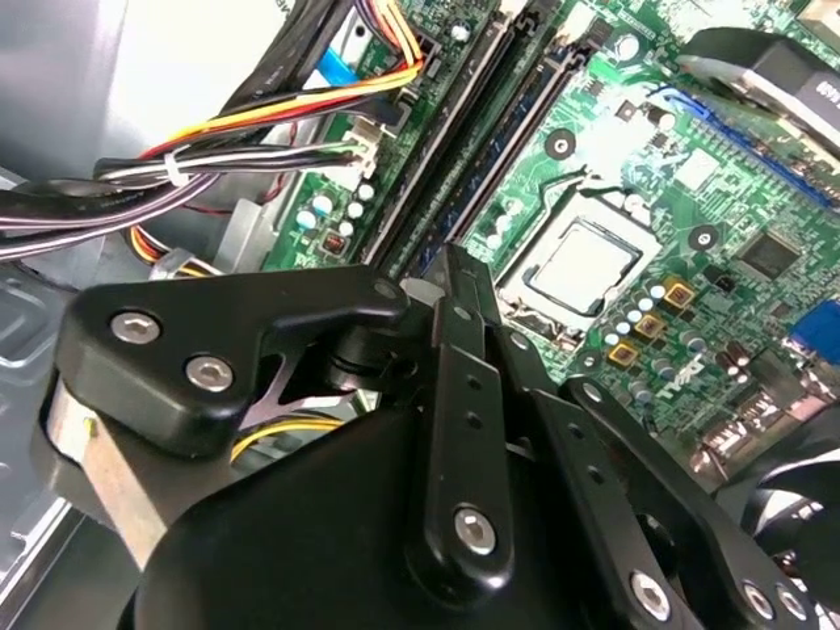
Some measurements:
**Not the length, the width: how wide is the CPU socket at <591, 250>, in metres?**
Just about 0.056 metres.

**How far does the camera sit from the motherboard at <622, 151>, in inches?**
Depth: 7.9 inches.

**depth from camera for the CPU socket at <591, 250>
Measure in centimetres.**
The CPU socket at <591, 250> sits about 21.7 centimetres away.

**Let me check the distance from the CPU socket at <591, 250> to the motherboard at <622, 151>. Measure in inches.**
It's about 1.6 inches.

